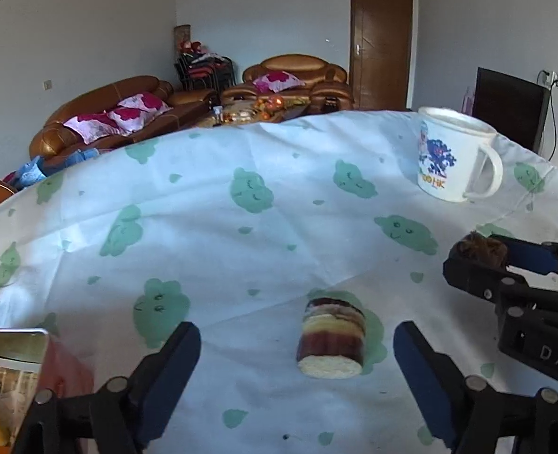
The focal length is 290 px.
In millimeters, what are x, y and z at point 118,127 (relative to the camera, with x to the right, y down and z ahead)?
(-1351, -855, 2046)

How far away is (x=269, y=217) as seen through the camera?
28.0 cm

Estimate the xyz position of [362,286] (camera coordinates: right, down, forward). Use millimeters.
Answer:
(61, 43, 199)

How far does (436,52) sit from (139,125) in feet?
10.81

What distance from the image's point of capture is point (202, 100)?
3.00 metres

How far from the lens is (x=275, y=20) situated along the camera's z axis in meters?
3.33

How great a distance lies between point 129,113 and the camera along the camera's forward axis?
2218mm

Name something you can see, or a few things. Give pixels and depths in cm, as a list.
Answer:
- counter (221, 257): 23.5 cm

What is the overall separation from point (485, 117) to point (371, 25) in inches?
110.30

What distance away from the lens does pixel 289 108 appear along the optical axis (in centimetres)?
206.5

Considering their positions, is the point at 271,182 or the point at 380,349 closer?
the point at 380,349

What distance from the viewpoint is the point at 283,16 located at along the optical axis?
3.28m

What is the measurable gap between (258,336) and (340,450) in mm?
86

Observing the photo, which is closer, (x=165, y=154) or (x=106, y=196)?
(x=106, y=196)

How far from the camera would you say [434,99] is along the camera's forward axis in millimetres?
2854

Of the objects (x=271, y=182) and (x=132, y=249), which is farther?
(x=271, y=182)

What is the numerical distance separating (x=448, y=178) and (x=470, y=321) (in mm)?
183

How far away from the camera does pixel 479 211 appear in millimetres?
277
